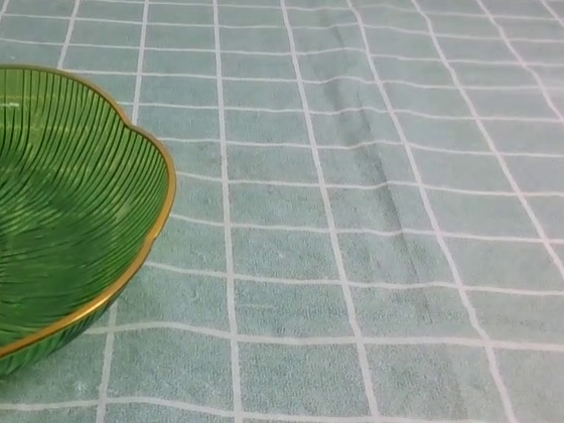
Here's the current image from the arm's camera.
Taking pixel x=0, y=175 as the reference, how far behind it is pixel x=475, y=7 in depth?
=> The front-to-back separation from pixel x=0, y=175 back to pixel x=475, y=7 is 252mm.
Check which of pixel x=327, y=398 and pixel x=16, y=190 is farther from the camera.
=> Of pixel x=327, y=398 and pixel x=16, y=190, the camera is farther from pixel x=16, y=190.
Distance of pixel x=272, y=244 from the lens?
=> Pixel x=272, y=244 appears at a camera distance of 400mm.
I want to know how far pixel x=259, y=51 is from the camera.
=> In camera coordinates, pixel x=259, y=51 has a depth of 579mm.
